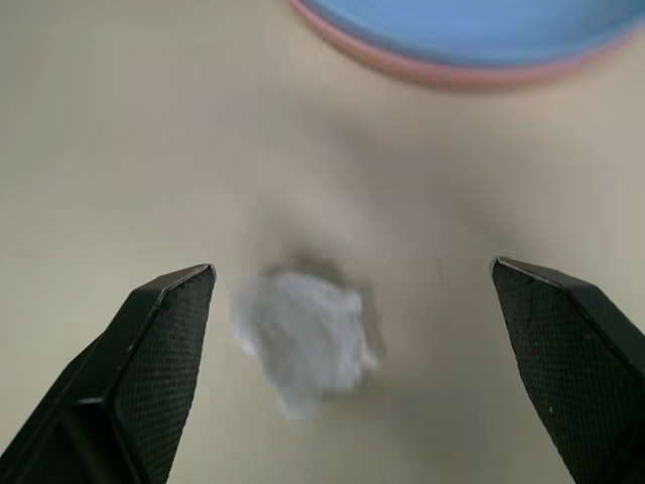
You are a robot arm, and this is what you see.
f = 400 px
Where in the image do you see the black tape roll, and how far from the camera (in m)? There isn't a black tape roll in this view.
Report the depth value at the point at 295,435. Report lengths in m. Close to 0.129 m.
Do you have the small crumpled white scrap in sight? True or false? True.
